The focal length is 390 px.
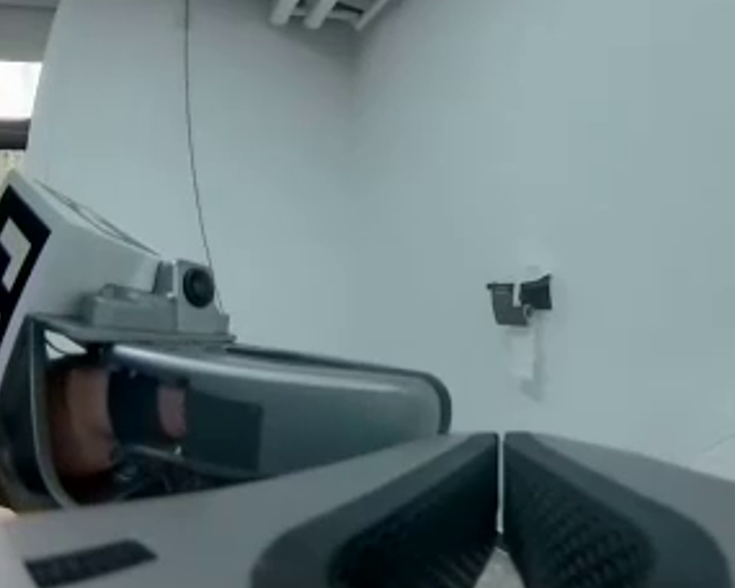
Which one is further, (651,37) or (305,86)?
(305,86)

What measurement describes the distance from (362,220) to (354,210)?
6.9cm

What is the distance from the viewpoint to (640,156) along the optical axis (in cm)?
76.8

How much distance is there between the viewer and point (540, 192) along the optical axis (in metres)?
1.063

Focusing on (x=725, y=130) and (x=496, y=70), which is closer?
(x=725, y=130)

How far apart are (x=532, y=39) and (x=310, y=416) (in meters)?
1.347

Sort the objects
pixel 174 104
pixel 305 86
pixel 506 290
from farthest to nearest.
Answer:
1. pixel 305 86
2. pixel 174 104
3. pixel 506 290

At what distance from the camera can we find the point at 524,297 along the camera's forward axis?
3.489 feet

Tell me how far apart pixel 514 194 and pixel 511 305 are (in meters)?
0.364

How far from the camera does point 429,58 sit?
1473mm

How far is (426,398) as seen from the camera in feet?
0.350

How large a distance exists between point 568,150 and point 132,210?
1726 mm

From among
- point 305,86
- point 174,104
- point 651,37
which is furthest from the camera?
point 305,86

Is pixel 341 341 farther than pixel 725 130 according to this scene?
Yes

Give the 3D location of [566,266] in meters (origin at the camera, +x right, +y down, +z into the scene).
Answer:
(0.562, -0.070, 1.012)

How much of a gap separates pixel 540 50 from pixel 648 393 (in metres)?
1.087

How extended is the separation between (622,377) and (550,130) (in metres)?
0.759

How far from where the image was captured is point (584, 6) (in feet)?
2.720

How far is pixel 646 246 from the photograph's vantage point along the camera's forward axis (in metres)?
0.790

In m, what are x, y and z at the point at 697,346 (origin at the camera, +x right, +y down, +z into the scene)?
(0.754, 0.152, 0.699)

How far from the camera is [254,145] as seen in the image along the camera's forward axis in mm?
1851

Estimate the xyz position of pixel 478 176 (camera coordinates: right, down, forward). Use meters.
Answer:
(0.377, -0.413, 1.285)

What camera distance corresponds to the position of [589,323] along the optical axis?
3.164ft
